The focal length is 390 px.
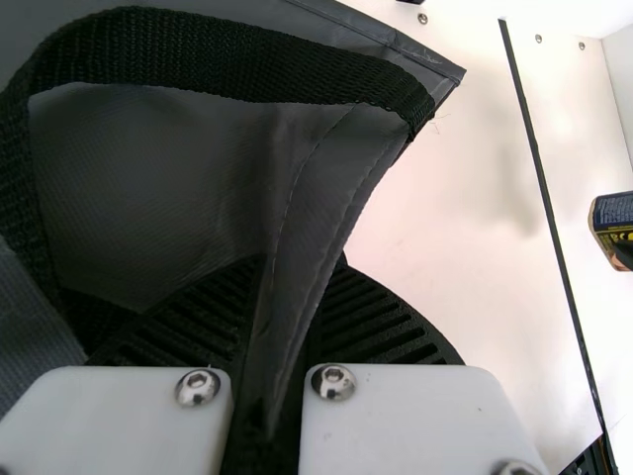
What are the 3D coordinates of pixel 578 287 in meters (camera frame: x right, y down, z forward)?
(0.372, 0.080, 0.543)

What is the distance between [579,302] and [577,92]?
33.7 centimetres

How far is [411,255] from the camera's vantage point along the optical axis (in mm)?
396

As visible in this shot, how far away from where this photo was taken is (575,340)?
524mm

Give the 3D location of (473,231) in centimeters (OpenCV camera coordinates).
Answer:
(18.2, 0.0, 44.7)

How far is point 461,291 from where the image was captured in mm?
425

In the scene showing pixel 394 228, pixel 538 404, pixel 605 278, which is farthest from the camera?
pixel 605 278

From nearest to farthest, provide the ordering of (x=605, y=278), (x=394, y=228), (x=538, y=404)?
(x=394, y=228) → (x=538, y=404) → (x=605, y=278)

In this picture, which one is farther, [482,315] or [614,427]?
[614,427]

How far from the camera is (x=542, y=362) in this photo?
481 millimetres

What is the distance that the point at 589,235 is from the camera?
578 mm

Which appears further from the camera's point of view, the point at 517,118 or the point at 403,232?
the point at 517,118

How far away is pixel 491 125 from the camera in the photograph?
0.49m

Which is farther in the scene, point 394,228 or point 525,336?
point 525,336

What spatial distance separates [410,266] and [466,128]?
7.74 inches

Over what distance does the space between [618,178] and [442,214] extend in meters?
0.44

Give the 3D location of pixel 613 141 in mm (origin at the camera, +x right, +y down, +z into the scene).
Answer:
(512, -156, 658)

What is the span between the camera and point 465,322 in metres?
0.42

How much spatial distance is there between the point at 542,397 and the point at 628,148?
49.4 cm

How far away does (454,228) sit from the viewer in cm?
43.3

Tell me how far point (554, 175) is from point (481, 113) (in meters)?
0.16

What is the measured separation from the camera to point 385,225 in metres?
0.39

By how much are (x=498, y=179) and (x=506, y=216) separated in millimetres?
47
